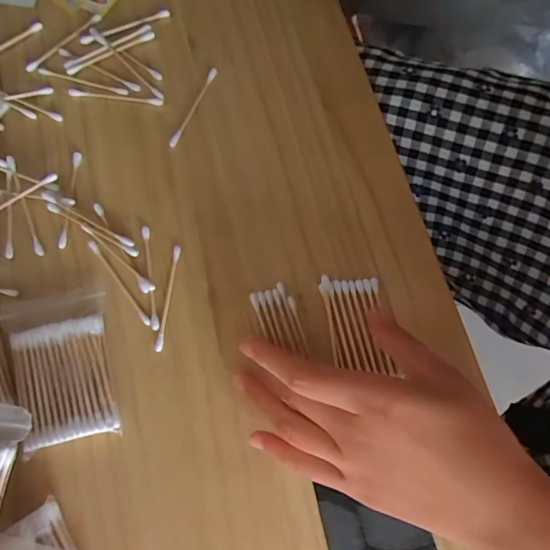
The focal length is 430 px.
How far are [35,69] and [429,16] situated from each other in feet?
2.195

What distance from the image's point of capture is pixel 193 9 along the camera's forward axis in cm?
35.5

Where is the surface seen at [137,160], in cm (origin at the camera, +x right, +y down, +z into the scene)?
(-10.1, -8.4, 31.5)

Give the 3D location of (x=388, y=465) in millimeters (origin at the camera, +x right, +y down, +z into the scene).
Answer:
(56, 95, 214)

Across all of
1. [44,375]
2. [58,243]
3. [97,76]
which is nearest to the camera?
[44,375]

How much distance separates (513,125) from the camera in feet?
1.032

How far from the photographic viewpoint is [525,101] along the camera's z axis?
31.7 cm

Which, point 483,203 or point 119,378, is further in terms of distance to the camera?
point 483,203

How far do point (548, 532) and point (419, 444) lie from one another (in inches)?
2.46

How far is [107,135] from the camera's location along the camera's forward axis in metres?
0.320

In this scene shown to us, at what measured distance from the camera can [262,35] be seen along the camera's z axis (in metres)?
0.352

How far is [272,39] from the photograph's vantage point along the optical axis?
1.157ft

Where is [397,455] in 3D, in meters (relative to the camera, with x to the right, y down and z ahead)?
(0.060, 0.088, 0.210)

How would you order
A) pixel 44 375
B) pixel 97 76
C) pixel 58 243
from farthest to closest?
pixel 97 76 > pixel 58 243 > pixel 44 375

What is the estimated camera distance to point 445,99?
0.327m

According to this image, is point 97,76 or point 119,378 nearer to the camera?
point 119,378

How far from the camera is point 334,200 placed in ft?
1.037

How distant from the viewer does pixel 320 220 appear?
31.4cm

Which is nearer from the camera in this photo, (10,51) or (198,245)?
(198,245)

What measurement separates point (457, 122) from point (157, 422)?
302mm

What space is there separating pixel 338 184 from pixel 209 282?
0.391ft

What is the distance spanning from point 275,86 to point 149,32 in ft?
0.354

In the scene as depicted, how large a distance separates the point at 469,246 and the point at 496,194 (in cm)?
5.2
